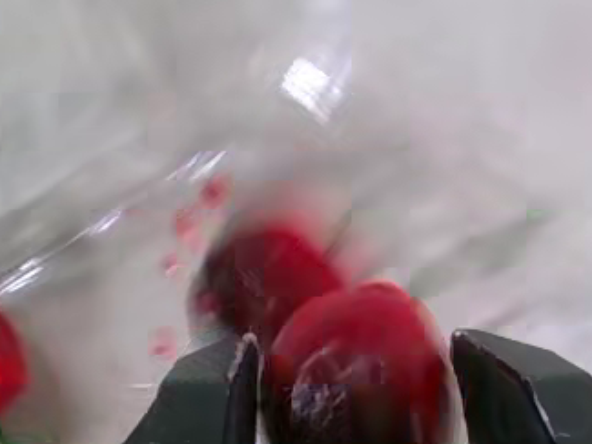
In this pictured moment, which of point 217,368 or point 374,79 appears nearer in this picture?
point 217,368

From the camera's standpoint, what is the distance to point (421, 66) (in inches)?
5.87

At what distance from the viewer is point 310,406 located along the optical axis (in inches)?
3.32

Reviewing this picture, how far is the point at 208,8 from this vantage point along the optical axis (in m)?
0.157

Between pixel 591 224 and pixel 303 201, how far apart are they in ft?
0.186

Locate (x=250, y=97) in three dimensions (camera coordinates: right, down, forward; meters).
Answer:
(-0.009, -0.025, 0.151)

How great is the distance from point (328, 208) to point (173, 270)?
0.034m

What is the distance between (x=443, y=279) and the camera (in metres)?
0.142

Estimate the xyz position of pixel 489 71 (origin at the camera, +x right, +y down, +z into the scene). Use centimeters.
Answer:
(3.9, -3.0, 14.8)

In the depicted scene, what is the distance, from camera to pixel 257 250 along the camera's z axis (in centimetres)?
13.1

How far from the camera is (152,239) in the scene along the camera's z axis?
14.6cm

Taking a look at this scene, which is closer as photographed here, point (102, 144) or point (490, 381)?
point (490, 381)

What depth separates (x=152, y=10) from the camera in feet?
0.515

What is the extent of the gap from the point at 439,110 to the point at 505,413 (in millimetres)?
82

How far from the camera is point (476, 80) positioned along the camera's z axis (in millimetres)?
148

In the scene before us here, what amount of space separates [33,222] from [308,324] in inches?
3.16

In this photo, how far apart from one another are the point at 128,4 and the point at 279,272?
7.1 cm

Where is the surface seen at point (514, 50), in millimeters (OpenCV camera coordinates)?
(44, -35, 149)

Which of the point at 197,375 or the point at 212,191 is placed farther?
the point at 212,191

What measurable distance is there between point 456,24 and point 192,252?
7.1 cm

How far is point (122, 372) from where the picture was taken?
14.1 cm
